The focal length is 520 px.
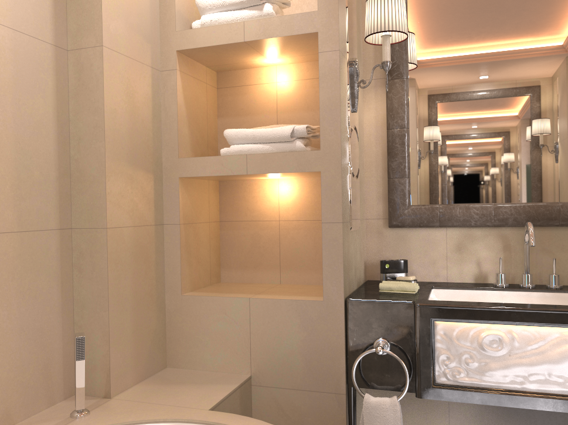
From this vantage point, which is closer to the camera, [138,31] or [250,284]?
[138,31]

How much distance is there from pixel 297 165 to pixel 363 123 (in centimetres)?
55

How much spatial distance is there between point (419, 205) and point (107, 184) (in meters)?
1.31

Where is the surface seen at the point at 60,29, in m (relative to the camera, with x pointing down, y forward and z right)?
(-0.65, 1.83, -0.79)

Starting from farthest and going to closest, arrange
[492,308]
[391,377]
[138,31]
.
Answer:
[138,31]
[391,377]
[492,308]

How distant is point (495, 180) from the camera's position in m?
2.20

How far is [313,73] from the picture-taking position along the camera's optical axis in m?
2.34

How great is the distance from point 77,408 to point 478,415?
1.58 meters

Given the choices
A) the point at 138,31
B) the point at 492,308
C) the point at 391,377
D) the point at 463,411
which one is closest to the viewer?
the point at 492,308

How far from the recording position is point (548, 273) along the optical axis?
7.08ft

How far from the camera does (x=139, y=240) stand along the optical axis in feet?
6.57

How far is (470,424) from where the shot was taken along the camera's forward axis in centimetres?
219

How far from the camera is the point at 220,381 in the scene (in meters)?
1.99

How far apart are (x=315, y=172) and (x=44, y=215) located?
973mm

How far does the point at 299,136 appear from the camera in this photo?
6.66 ft

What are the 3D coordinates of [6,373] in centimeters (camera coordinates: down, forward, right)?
(49, 159, -85)

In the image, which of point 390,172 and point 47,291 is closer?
point 47,291

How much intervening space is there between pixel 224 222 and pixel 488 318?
127 cm

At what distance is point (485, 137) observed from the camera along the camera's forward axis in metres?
2.21

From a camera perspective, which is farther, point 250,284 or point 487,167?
point 250,284

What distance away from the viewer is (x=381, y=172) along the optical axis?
237 cm

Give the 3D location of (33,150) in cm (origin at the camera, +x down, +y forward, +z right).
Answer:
(-21, 171, -82)

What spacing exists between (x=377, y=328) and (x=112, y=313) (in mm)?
951
